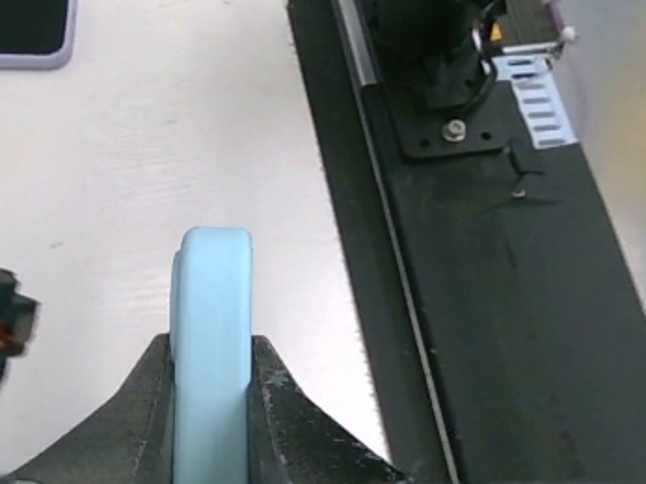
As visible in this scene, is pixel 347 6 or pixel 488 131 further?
pixel 347 6

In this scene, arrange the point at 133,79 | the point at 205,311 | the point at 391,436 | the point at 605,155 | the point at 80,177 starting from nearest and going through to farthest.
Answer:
the point at 205,311 < the point at 391,436 < the point at 80,177 < the point at 133,79 < the point at 605,155

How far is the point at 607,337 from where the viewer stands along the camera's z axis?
442mm

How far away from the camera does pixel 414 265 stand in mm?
442

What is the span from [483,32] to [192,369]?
0.442 metres

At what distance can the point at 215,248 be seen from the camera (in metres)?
0.122

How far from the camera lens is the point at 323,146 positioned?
18.59 inches

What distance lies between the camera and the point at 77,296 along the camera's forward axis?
403mm

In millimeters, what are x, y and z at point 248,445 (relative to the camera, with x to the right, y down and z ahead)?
(-11, 30, 107)

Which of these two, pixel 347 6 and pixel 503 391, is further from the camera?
pixel 347 6

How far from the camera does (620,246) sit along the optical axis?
0.473 metres

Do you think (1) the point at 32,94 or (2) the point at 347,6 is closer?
(1) the point at 32,94

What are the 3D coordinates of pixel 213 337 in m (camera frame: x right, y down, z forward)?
(-0.018, 0.015, 0.115)

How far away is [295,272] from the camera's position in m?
0.432

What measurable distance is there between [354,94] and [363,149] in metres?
0.042

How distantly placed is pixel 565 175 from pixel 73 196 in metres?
0.305

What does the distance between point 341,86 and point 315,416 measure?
0.413 meters

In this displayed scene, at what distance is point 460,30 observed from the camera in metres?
0.467

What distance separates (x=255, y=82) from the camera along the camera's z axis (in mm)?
481

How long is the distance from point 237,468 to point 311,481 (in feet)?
0.110

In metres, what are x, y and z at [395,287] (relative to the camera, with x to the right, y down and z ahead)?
(0.041, 0.027, 0.440)

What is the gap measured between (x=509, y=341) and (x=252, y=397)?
346 millimetres

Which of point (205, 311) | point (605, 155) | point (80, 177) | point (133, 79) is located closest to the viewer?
point (205, 311)
